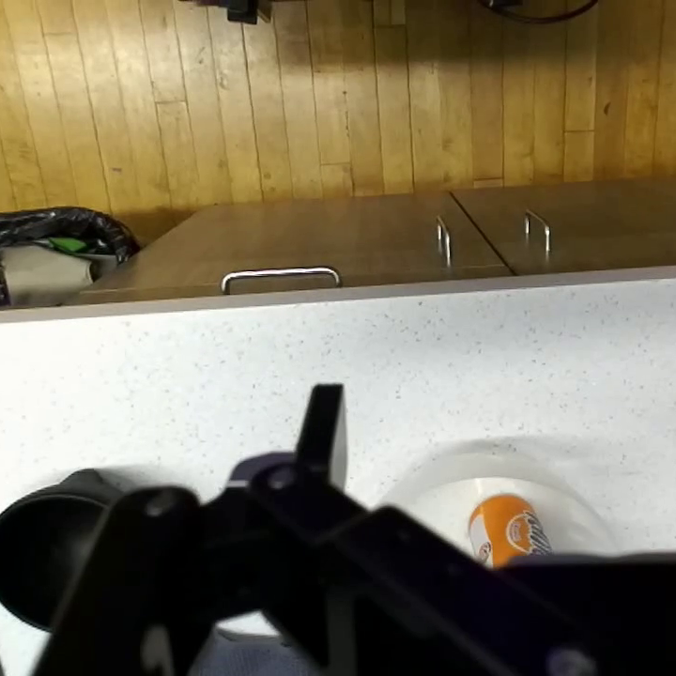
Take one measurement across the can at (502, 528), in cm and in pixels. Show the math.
True span ≈ 5.6 cm
Edge pixels: (469, 538), (539, 519)
Span in pixels = √((539 - 469)² + (538 - 519)²) = 73 px
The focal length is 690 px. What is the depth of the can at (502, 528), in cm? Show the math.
Distance from the camera = focal length × true span / span in pixels = 690 × 5.6 / 73 = 52.9 cm
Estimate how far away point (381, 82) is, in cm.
126.7
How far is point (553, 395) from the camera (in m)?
0.526
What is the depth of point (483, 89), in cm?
128.1
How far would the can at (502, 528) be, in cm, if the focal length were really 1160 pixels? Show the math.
Distance from the camera = focal length × true span / span in pixels = 1160 × 5.6 / 73 = 89.0 cm
